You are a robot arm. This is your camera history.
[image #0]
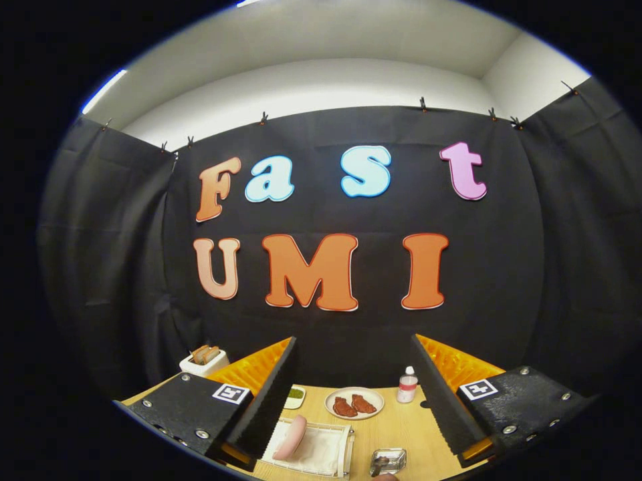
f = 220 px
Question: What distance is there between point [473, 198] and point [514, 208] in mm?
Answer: 185

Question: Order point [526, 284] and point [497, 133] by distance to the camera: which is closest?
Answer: point [526, 284]

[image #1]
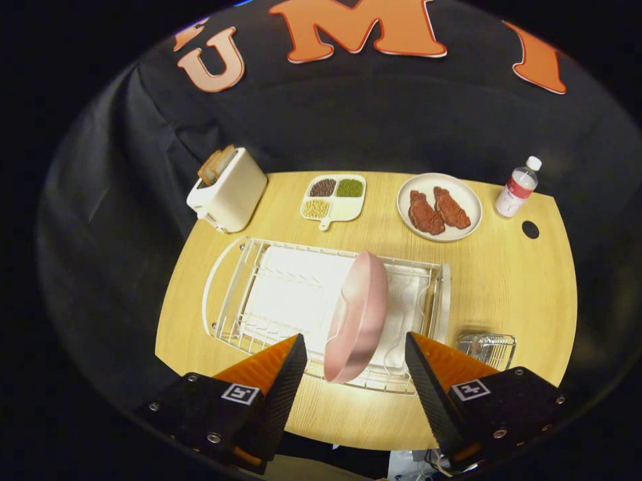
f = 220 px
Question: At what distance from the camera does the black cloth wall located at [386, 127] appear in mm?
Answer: 461

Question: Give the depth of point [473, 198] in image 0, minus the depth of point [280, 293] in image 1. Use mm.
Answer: 182

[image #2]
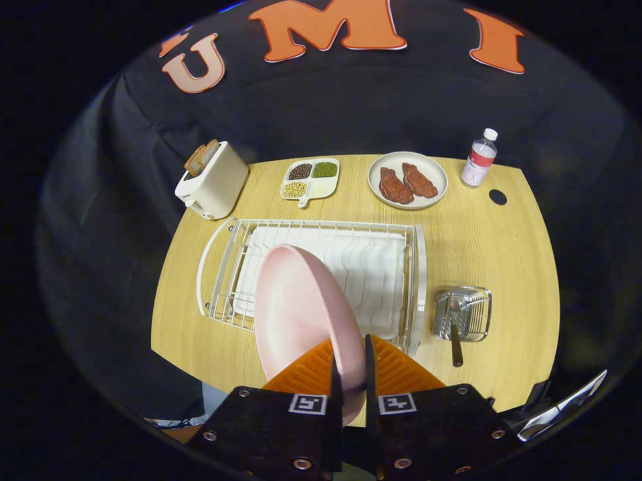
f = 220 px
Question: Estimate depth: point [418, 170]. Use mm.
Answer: 497

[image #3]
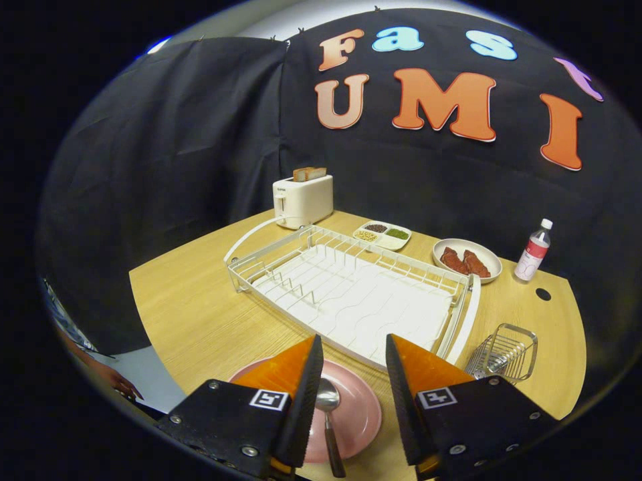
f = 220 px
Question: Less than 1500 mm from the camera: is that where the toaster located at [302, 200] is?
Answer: yes

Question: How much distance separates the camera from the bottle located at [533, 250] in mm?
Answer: 324

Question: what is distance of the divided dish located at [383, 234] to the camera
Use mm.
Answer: 615

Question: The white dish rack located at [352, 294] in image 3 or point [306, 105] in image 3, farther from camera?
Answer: point [306, 105] in image 3

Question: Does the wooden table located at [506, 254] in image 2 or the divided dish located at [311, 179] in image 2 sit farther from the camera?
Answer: divided dish

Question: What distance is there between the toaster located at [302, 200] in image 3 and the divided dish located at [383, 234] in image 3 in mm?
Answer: 258

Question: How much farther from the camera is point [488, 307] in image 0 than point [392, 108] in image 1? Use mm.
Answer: 153

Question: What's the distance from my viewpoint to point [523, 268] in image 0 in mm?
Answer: 531

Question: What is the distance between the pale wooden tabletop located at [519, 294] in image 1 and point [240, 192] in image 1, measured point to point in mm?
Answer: 681

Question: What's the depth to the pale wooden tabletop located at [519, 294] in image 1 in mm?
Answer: 285

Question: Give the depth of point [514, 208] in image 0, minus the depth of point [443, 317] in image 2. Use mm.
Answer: 272

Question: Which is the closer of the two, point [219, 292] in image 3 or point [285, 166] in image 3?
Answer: point [219, 292] in image 3

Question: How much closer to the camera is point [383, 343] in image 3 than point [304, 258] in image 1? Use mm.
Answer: 172

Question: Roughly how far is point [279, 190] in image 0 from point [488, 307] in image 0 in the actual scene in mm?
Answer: 903

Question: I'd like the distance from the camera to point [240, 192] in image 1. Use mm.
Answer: 511

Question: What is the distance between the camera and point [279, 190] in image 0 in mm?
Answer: 803

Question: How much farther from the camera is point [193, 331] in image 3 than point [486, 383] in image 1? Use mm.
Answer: 256

